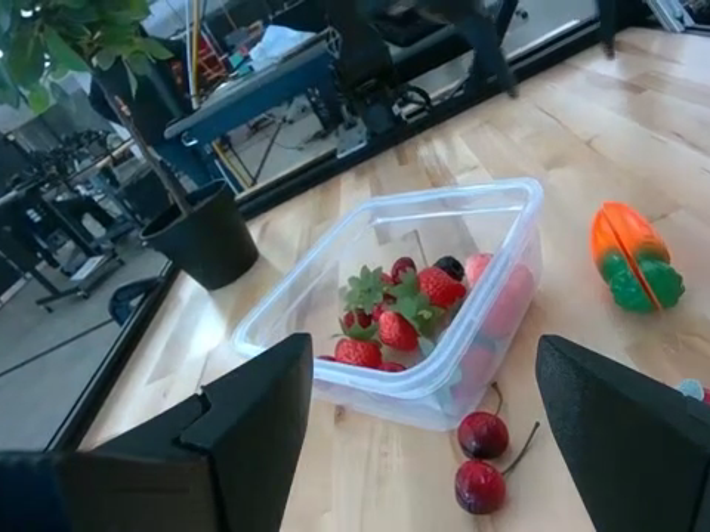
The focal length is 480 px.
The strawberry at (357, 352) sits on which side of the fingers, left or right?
left

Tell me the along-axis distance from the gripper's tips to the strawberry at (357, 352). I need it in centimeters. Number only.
16.4

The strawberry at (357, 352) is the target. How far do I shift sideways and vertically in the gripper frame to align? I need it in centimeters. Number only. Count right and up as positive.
[-2.6, -9.3]

